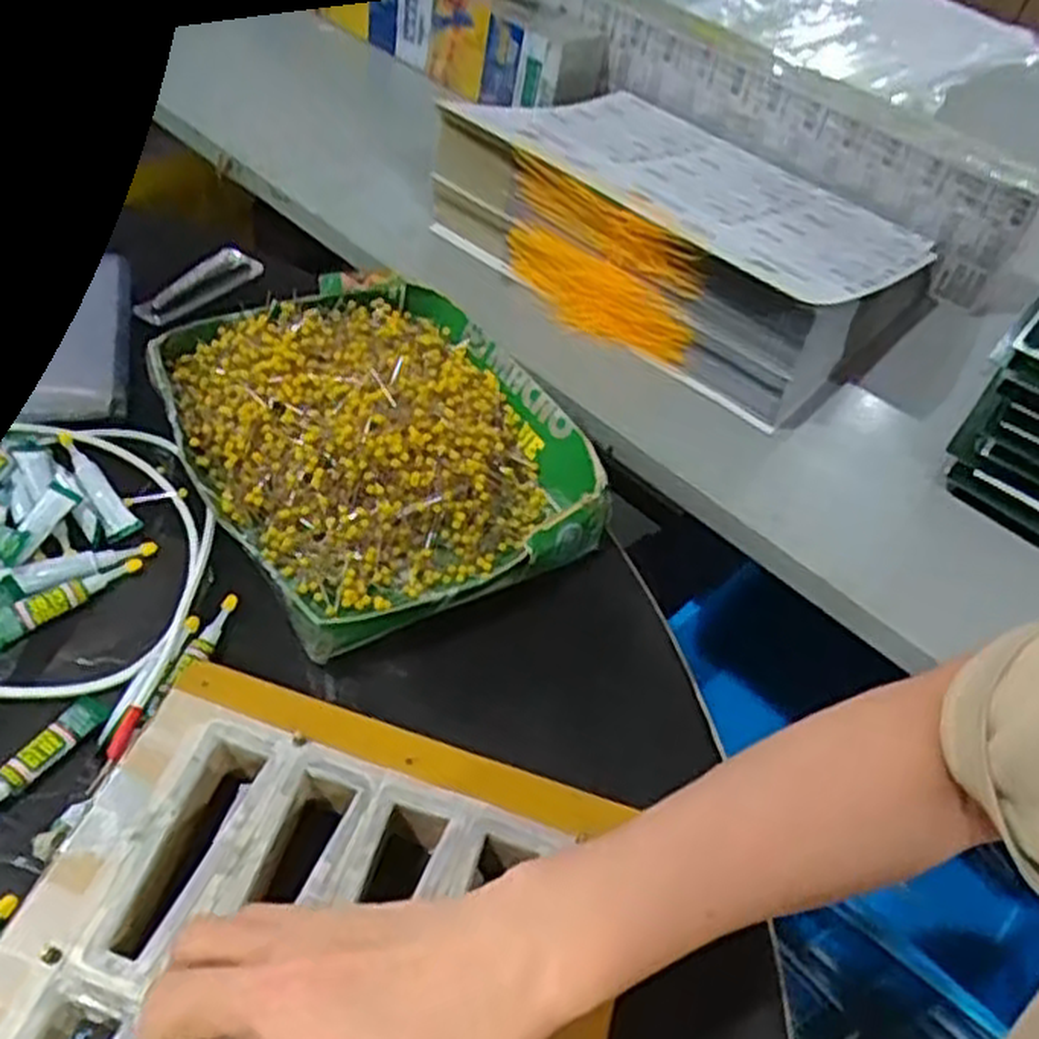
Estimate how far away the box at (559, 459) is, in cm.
58.4
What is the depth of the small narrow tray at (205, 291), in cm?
69.3
